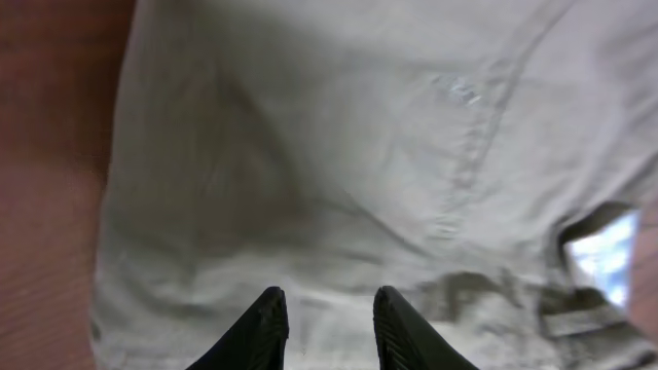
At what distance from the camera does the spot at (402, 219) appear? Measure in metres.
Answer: 0.193
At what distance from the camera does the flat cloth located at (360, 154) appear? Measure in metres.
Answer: 0.183
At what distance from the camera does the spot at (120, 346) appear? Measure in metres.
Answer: 0.159
